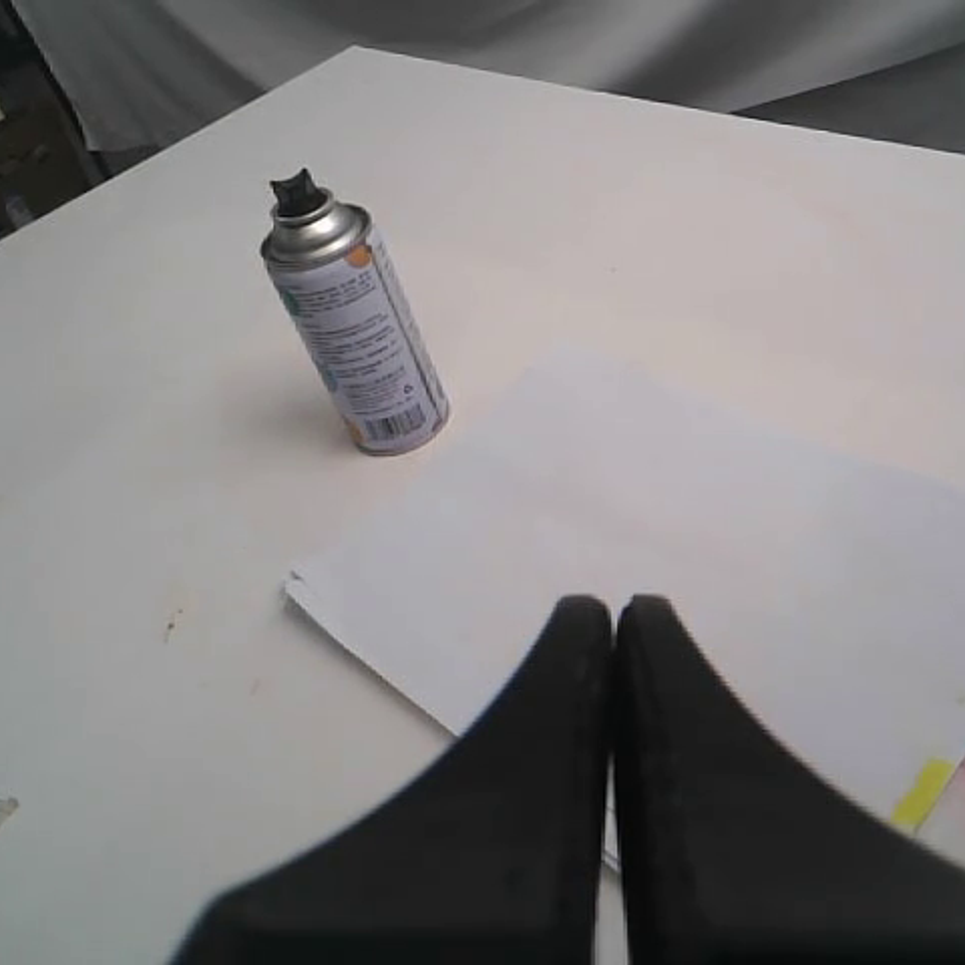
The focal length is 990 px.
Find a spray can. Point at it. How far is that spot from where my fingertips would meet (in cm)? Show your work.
Where the fingertips would meet: at (612, 723), depth: about 12.0 cm
Spray can: at (326, 260), depth: about 48.2 cm
Ahead = object depth - fingertip depth = 48.2 - 12.0 = 36.2 cm
Right of the fingertips: about -13.4 cm
Down from the fingertips: about -12.3 cm
Total distance = sqrt(ahead^2 + right^2 + down^2) = sqrt(36.2^2 + (-13.4)^2 + (-12.3)^2) = 40.5 cm
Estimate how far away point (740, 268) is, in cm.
64.1
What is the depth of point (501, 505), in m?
0.526
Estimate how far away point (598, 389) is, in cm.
58.0
